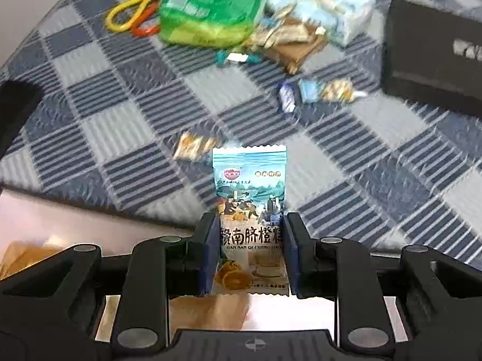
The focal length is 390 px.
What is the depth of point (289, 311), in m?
0.302
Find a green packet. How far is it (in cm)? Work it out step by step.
Pixel: (203, 10)
Edge pixels: (159, 5), (259, 19)
Size in the image = √((259 - 159)² + (19 - 5)²) = 101 px
Actual size ≈ 13.1 cm
Distance from the camera = focal length · actual size / size in the image = 390 · 13.1 / 101 = 50.6 cm
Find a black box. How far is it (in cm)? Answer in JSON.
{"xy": [448, 60], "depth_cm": 47.7}
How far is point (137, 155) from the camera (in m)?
0.412
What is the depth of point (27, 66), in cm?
50.5
